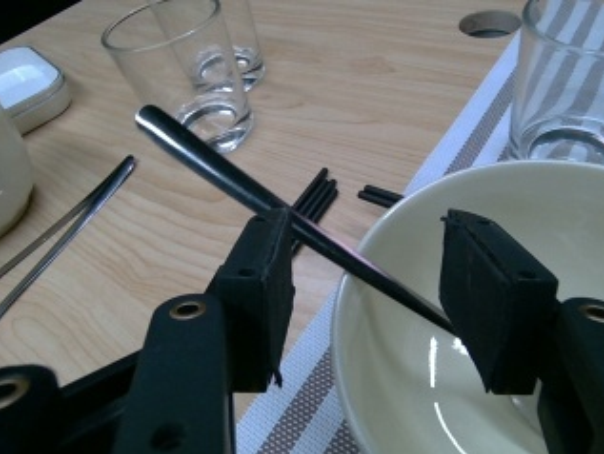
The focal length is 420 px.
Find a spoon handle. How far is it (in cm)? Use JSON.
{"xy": [180, 142], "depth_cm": 11.2}
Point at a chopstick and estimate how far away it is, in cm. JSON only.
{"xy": [372, 195], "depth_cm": 20.7}
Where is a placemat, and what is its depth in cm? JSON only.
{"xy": [292, 424], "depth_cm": 16.6}
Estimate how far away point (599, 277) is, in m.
0.158
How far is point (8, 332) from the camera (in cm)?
22.1
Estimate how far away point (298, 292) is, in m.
0.206
